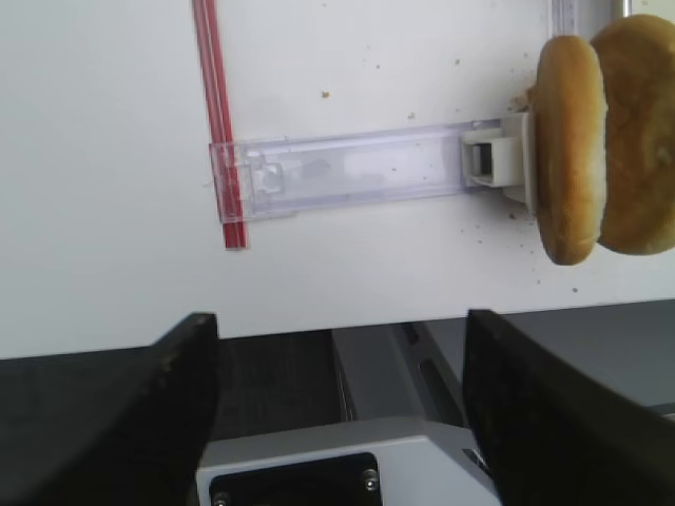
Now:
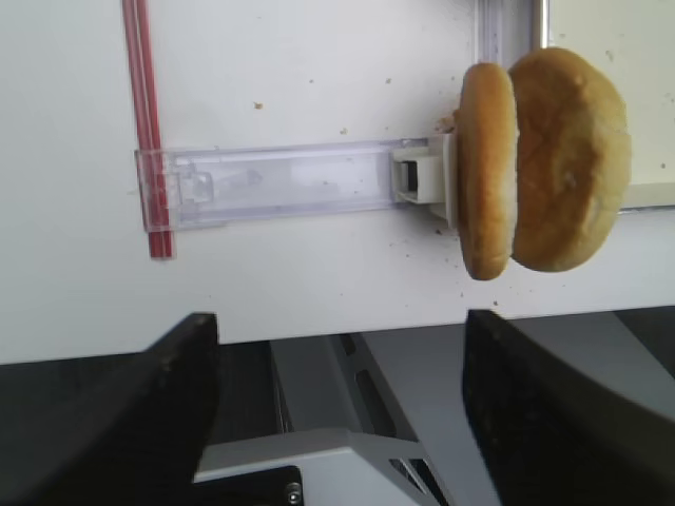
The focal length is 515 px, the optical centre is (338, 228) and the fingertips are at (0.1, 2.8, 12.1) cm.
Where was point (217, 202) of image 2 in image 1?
[288, 192]
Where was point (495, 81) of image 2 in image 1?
[578, 54]
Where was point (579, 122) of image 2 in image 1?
[672, 94]
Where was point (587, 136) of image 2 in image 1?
out of view
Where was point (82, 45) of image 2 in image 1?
[157, 46]
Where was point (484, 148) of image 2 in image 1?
[570, 125]
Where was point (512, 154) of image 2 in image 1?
[600, 130]
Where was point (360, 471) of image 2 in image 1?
[435, 460]
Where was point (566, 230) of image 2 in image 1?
[660, 210]
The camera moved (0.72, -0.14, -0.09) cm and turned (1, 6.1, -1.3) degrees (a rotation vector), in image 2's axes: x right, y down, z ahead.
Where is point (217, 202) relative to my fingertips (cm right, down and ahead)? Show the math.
In image 1: (288, 192)
Lens distortion: small, but the shift is too small to rely on once the turn is undone
Depth: about 25.4 cm
Right of the camera = (x - centre x) * depth / focal length = (217 - 338) * 25.4 / 515 = -6.0 cm
Down from the camera = (y - centre y) * depth / focal length = (202 - 228) * 25.4 / 515 = -1.3 cm
From the fingertips = (right, down, depth) - fingertips = (-6.0, -1.3, 25.4) - (0.1, 2.8, 12.1) = (-6.1, -4.1, 13.3) cm
Between the fingers? no
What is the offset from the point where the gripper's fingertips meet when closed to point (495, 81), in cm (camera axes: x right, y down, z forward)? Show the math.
In image 1: (578, 54)
Lens distortion: small, but the shift is too small to rely on once the turn is undone
Depth: about 18.6 cm
Right of the camera = (x - centre x) * depth / focal length = (495 - 338) * 18.6 / 515 = 5.7 cm
Down from the camera = (y - centre y) * depth / focal length = (81 - 228) * 18.6 / 515 = -5.3 cm
From the fingertips = (right, down, depth) - fingertips = (5.7, -5.3, 18.6) - (0.1, 2.8, 12.1) = (5.6, -8.1, 6.5) cm
Between the fingers? no
